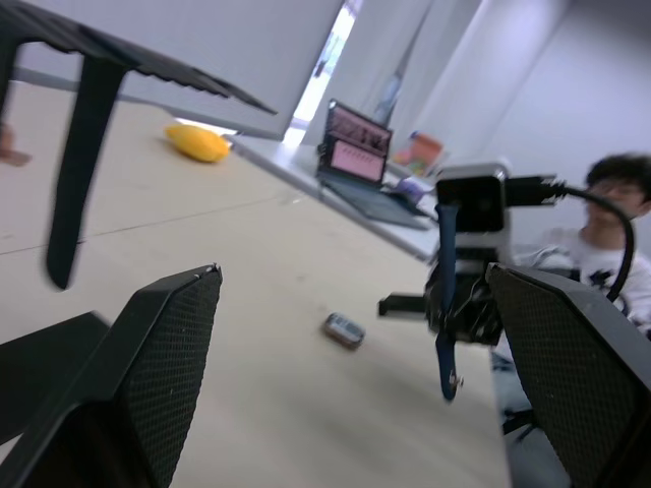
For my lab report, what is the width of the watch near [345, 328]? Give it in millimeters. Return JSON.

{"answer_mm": 38}

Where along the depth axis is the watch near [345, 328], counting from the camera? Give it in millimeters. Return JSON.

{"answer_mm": 365}

